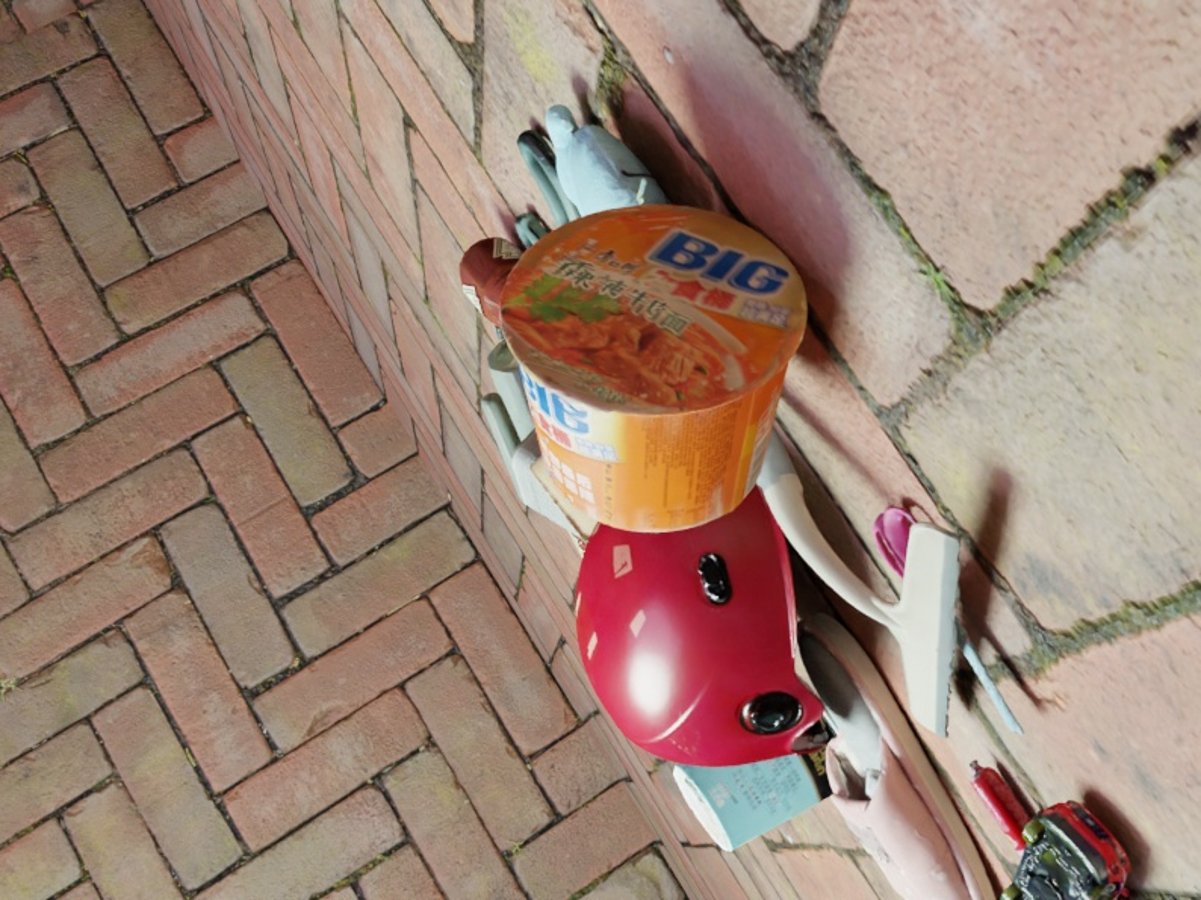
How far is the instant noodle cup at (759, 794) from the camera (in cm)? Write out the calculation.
Opposite edges: (685, 801), (828, 786)
Physical span across the line of sight: about 11.5 cm
Span in pixels = sqrt((828 - 685)^2 + (801 - 786)^2) = 144 px
Focal length: about 1390 px
Distance from the camera = focal length * physical span / span in pixels = 1390 * 11.5 / 144 = 111.0 cm
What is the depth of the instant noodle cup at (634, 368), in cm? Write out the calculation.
Opposite edges: (652, 205), (652, 532)
Physical span across the line of sight: about 16.8 cm
Span in pixels = 532 - 205 = 327 px
Distance from the camera = focal length * physical span / span in pixels = 1390 * 16.8 / 327 = 71.4 cm
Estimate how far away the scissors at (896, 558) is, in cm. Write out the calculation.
Opposite edges: (878, 515), (1023, 731)
Physical span across the line of sight: about 13.5 cm
Span in pixels = sqrt((1023 - 878)^2 + (731 - 515)^2) = 260 px
Distance from the camera = focal length * physical span / span in pixels = 1390 * 13.5 / 260 = 72.2 cm
